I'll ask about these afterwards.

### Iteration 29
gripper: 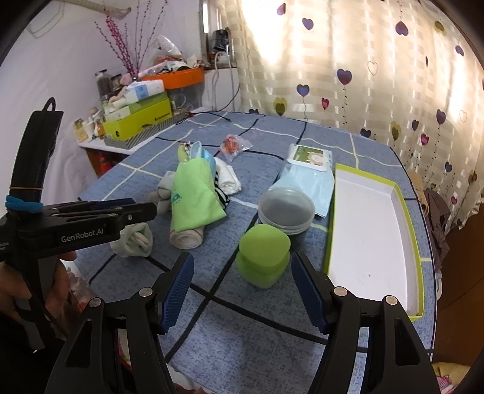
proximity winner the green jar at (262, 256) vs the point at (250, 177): the green jar at (262, 256)

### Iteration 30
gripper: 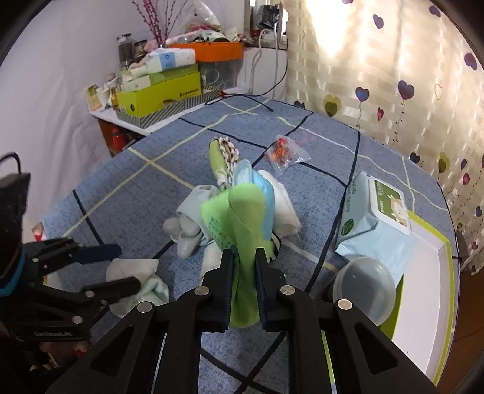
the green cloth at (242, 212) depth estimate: 12.5 centimeters
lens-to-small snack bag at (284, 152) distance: 30.4 centimeters
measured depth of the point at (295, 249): 21.4 centimeters
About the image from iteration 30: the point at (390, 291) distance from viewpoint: 12.1 centimeters

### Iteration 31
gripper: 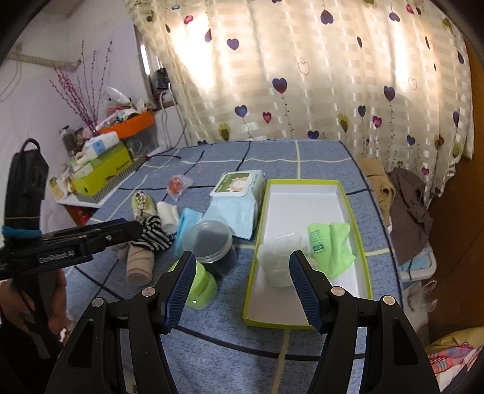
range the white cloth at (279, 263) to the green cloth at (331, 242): 10.3 centimeters
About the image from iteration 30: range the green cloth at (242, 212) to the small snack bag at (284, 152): 21.7 centimeters

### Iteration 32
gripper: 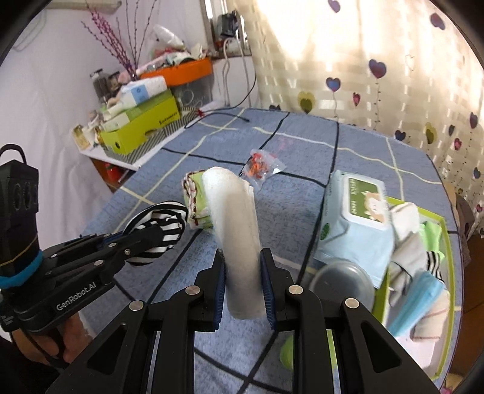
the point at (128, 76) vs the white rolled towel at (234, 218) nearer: the white rolled towel at (234, 218)
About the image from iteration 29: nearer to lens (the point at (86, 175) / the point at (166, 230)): the point at (166, 230)
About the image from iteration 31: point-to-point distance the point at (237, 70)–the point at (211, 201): 54.8 centimeters
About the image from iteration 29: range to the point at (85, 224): 9.0 centimeters
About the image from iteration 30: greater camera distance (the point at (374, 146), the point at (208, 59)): the point at (208, 59)
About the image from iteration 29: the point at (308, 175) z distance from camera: 25.4 centimeters
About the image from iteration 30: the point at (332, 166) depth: 32.1 centimeters
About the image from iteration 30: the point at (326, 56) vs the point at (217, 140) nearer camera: the point at (217, 140)
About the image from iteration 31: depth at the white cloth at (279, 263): 21.4 centimeters
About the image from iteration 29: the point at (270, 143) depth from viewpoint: 46.8 centimeters
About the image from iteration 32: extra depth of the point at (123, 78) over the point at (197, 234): 35.9 centimeters
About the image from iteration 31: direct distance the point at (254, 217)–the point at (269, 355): 20.1 centimeters
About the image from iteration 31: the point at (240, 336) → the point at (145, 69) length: 106.7 centimeters
